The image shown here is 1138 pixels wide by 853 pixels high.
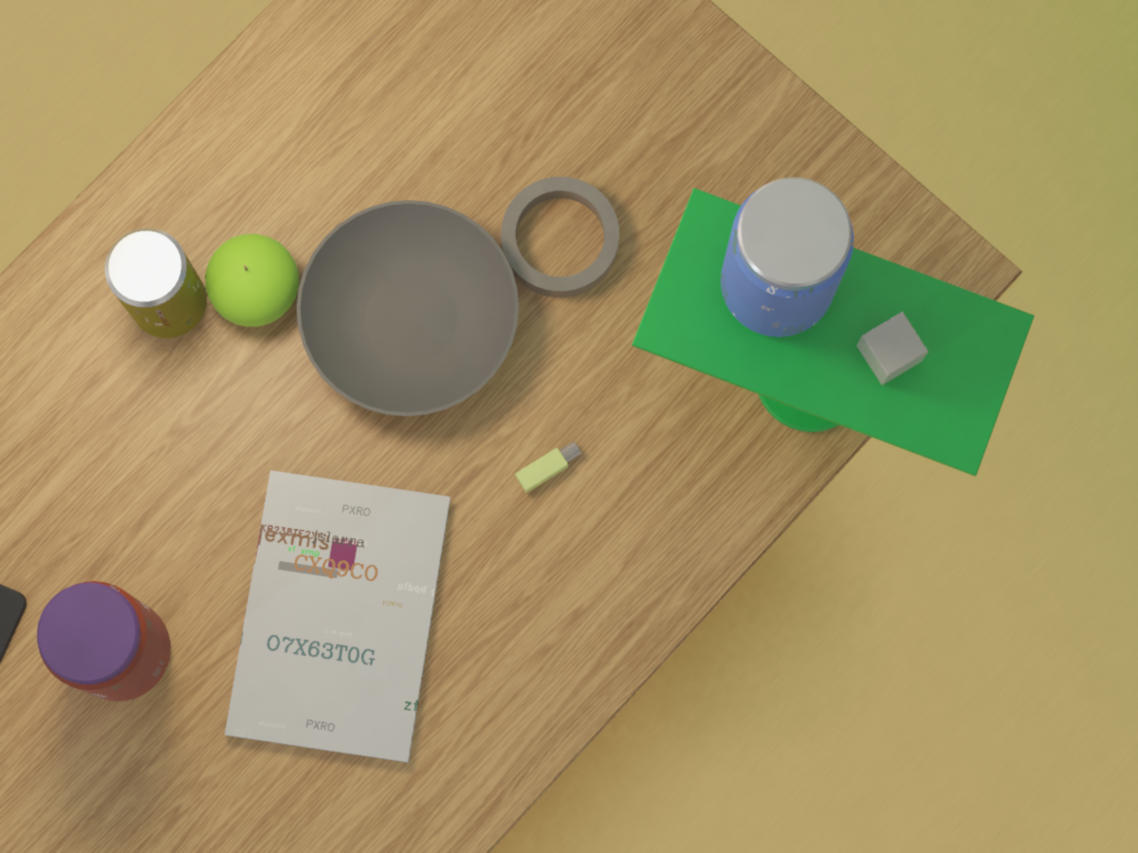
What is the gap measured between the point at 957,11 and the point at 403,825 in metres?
1.390

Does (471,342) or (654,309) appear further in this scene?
(471,342)

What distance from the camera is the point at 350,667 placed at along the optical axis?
6.614 ft

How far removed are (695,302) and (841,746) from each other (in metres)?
1.016

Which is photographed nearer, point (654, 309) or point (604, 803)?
point (654, 309)

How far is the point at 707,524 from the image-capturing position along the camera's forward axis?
205.0 centimetres

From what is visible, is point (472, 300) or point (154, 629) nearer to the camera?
point (154, 629)

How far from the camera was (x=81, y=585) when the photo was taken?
1894mm

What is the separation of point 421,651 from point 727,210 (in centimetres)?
44.6

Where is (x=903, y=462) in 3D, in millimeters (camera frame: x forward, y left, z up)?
(2839, -389, -41)

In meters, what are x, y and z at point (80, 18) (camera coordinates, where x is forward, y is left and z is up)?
(2.939, 0.589, 0.492)

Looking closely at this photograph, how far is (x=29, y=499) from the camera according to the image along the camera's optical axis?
2.053m

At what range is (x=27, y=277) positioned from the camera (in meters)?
2.089

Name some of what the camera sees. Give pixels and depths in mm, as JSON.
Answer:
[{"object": "plug", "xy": [546, 466], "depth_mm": 2045}]

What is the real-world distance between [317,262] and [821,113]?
0.456 metres

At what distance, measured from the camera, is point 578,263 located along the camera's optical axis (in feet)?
6.863

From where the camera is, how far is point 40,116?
9.569 feet

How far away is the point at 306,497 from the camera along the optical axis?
2.042 m
